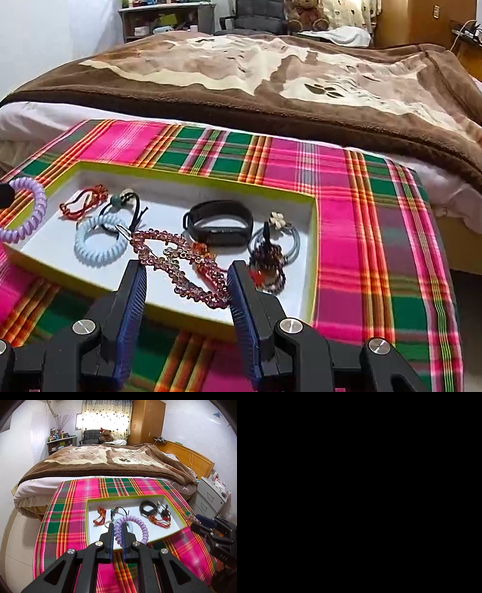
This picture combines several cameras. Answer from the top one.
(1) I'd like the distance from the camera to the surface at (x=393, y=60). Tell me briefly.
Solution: Close to 1.42 m.
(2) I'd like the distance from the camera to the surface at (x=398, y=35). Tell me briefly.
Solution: Close to 1.66 m.
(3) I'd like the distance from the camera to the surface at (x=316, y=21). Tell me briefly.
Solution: Close to 2.12 m.
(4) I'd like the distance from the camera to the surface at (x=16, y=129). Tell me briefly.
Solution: Close to 0.60 m.
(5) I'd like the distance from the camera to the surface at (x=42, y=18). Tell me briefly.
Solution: Close to 1.30 m.
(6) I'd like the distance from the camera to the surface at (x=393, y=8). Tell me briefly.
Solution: Close to 1.66 m.
